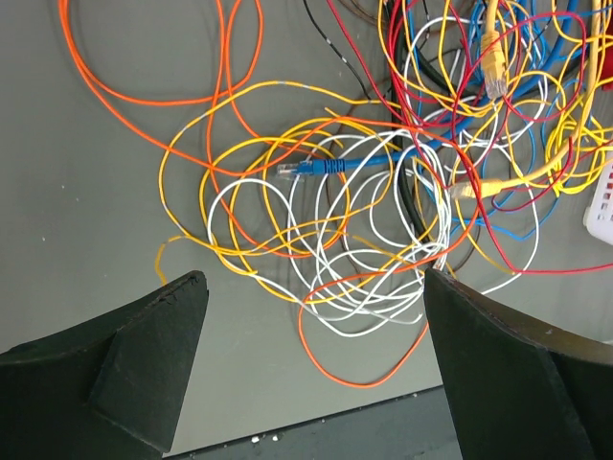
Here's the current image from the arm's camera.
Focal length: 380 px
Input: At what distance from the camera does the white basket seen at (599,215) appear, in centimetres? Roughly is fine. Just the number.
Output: 38
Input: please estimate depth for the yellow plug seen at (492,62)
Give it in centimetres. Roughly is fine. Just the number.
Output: 26
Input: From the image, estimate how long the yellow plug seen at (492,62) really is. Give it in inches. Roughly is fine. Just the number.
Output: 2
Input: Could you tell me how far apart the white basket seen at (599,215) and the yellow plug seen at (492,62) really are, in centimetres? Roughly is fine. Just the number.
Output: 23
